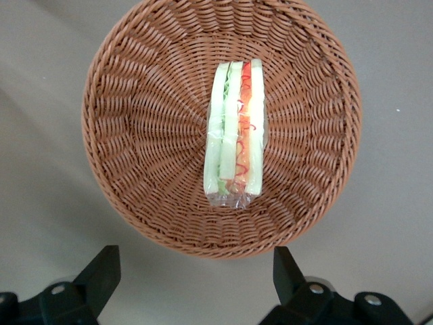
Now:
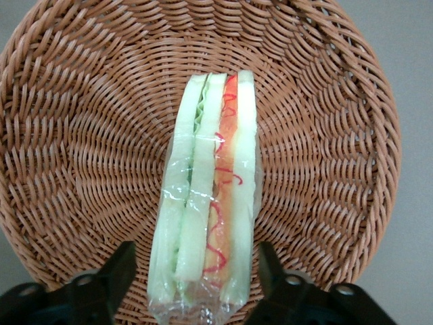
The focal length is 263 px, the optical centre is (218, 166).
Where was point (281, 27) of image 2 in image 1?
[280, 28]
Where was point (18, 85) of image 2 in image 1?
[104, 74]
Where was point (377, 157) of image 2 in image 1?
[346, 114]
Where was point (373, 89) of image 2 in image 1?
[341, 68]
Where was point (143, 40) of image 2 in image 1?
[183, 40]
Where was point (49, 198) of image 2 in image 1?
[119, 154]
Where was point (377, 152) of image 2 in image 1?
[345, 111]
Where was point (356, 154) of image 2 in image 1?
[333, 114]
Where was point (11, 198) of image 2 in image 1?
[99, 151]
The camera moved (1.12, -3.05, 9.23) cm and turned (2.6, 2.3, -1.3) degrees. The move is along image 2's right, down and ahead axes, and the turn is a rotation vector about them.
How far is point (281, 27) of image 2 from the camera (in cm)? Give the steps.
Same point in image 1: (280, 28)
Lens distortion: small
Corrected for the turn = (280, 28) rotated by (-2.6, -2.3, 1.3) degrees = (271, 45)
Parallax in y = 45 - 27 = 18 px
Pixels from centre = 45 - 166 = -121 px
Depth = (focal length × move down - pixels from centre × move ahead) / parallax = (263 × (-3.05) - (-121) × 9.23) / 18 = (-802.15 - (-1116.83)) / 18 = 314.68 / 18 = 17.5 cm
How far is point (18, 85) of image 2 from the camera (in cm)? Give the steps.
Same point in image 1: (104, 74)
Lens distortion: small
Corrected for the turn = (104, 74) rotated by (-2.6, -2.3, 1.3) degrees = (95, 83)
Parallax in x = 95 - 18 = 77 px
Pixels from centre = 95 - 218 = -123 px
Depth = (focal length × move right - pixels from centre × move ahead) / parallax = (263 × 1.12 - (-123) × 9.23) / 77 = (294.56 - (-1135.29)) / 77 = 1429.85 / 77 = 18.6 cm
